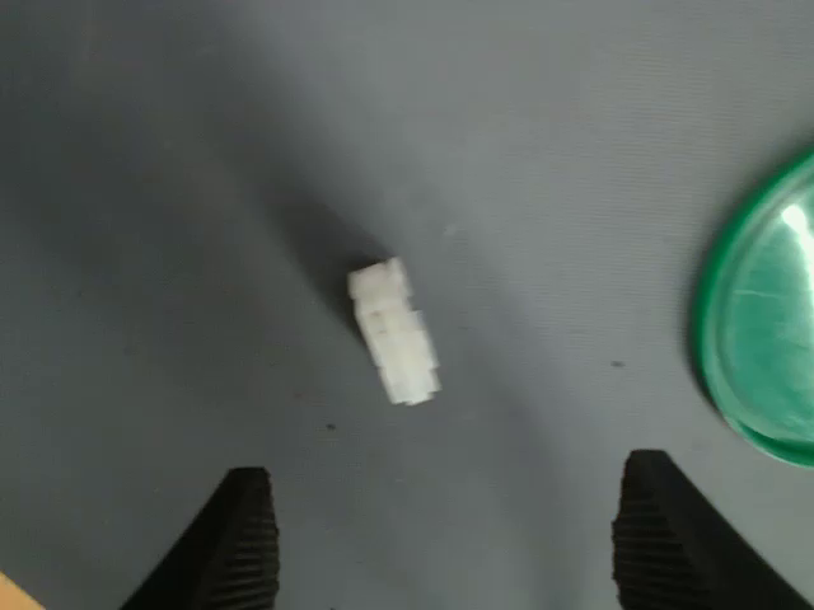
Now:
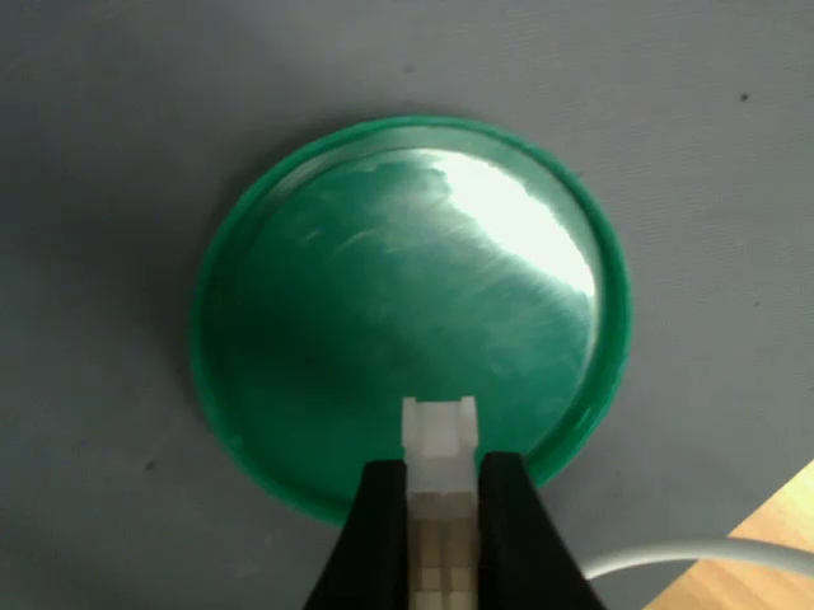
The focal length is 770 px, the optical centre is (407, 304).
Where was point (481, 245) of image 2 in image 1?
out of view
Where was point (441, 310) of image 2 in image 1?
out of view
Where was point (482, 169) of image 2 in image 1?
out of view
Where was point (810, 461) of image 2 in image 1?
out of view
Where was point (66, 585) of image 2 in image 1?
[501, 447]
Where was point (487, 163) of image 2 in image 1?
out of view
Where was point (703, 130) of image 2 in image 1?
out of view
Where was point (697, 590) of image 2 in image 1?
out of view
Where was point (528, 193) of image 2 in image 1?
out of view
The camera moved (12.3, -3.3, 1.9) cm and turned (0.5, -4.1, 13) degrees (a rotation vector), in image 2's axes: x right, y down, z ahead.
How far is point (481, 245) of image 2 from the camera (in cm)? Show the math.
Match in image 1: out of view, so can't triangulate
Depth by eye ≈ 15.8 cm
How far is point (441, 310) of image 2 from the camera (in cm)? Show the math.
Match in image 1: out of view, so can't triangulate
Depth by eye ≈ 16.2 cm
